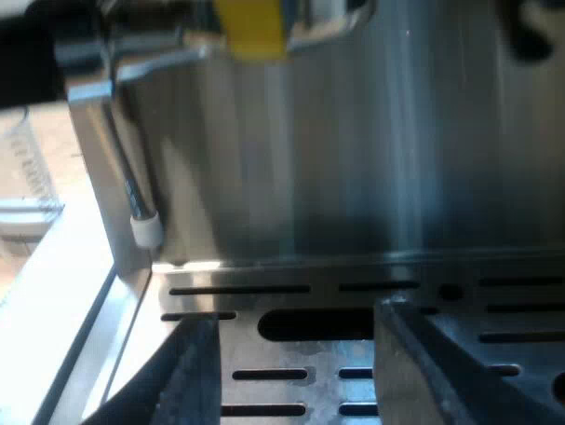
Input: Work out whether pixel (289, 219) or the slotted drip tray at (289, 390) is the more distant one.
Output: Pixel (289, 219)
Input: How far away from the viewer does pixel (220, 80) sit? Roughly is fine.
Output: 23 cm
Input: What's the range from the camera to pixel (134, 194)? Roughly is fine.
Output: 25 cm
